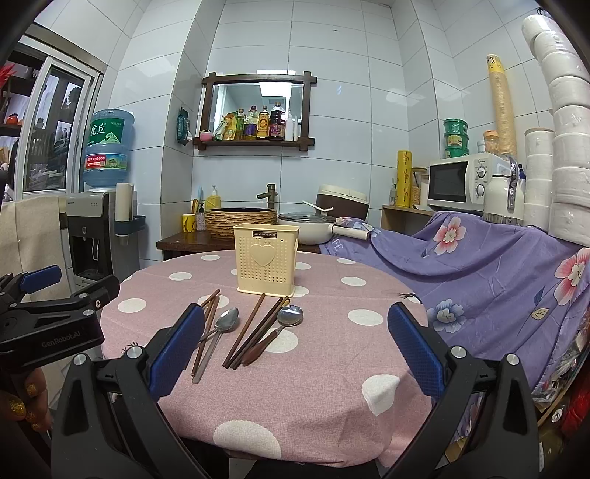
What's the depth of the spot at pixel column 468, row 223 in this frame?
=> ~25.8 in.
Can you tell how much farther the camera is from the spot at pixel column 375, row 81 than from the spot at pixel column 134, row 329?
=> ~38.9 in.
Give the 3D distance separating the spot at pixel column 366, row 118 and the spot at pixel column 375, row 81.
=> ~13.3 in.
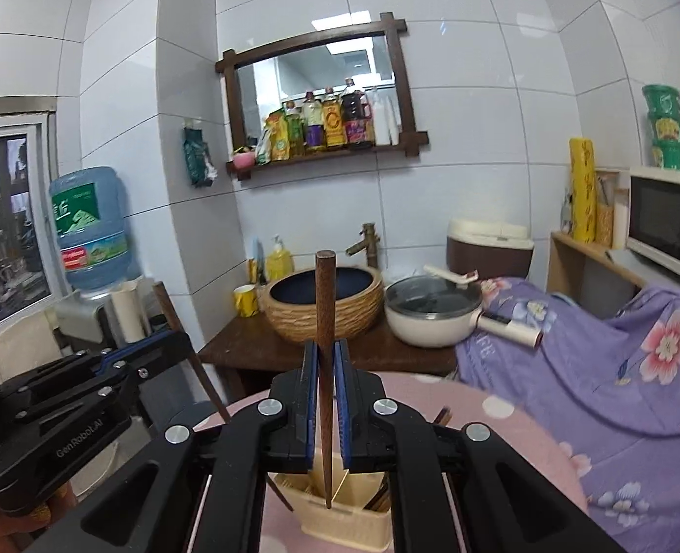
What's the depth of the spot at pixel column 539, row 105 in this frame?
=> ~32.9 in.
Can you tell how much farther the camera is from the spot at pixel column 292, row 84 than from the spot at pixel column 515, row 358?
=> ~14.1 in.
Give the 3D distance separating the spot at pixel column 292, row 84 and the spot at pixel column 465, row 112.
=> ~26.2 in.
